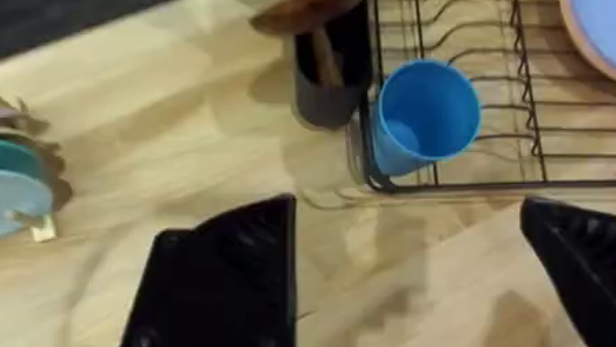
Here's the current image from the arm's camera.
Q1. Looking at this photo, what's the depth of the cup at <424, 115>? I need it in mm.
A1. The depth is 442 mm.

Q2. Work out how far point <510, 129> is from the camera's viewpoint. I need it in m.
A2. About 0.513 m.

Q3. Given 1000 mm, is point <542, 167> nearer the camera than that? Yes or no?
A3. Yes

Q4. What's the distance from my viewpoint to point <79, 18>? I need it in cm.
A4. Estimated at 133.5 cm.

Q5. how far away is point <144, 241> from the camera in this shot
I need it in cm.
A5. 43.3 cm from the camera.

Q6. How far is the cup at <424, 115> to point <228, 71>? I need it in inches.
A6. Looks like 7.4 in.

